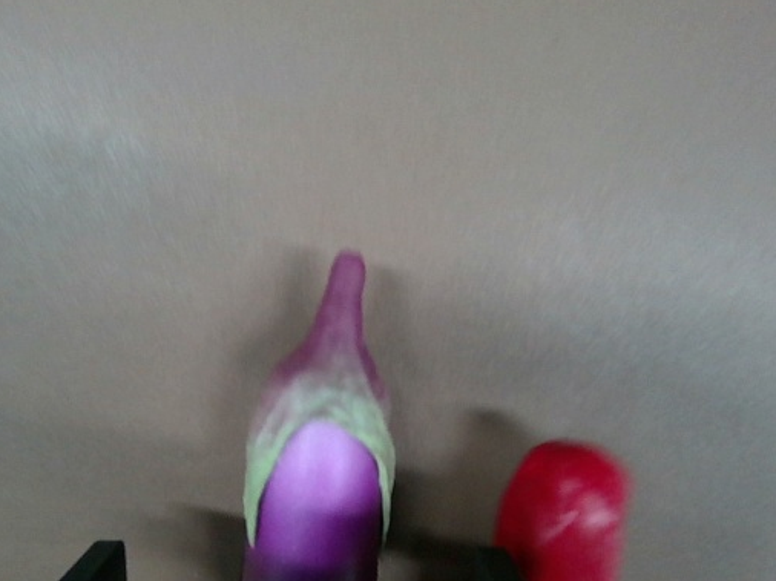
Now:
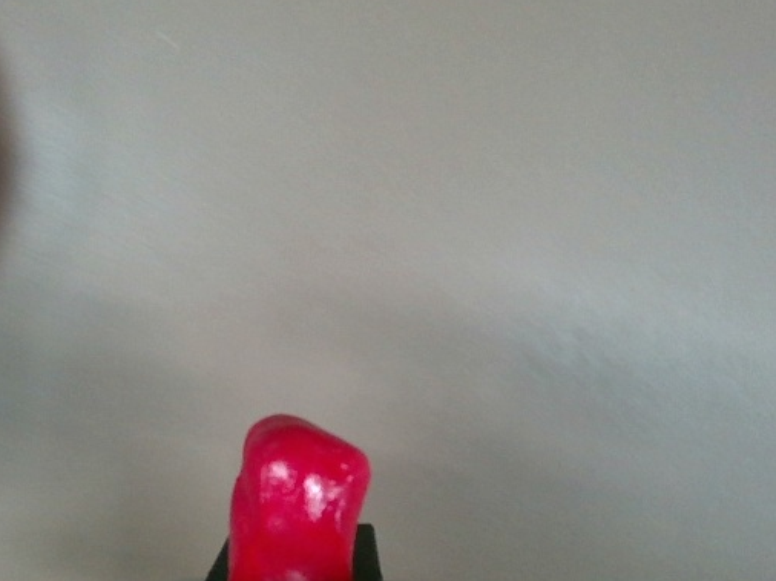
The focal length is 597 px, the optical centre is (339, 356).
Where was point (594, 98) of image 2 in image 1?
out of view
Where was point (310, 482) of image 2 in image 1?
moved
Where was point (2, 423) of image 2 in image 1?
out of view
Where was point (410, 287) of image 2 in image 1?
[342, 49]
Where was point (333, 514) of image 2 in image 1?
moved
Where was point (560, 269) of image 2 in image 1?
[608, 7]
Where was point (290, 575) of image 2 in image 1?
moved
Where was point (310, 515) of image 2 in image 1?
moved
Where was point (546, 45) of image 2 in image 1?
out of view
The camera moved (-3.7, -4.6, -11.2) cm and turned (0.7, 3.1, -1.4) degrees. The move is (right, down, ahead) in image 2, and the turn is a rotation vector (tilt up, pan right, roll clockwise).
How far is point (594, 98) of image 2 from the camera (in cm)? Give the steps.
Same point in image 1: out of view, so can't triangulate
Depth by eye ≈ 25.5 cm
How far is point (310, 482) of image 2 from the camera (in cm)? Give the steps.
Same point in image 1: it moved, so can't triangulate
Depth by eye ≈ 11.1 cm
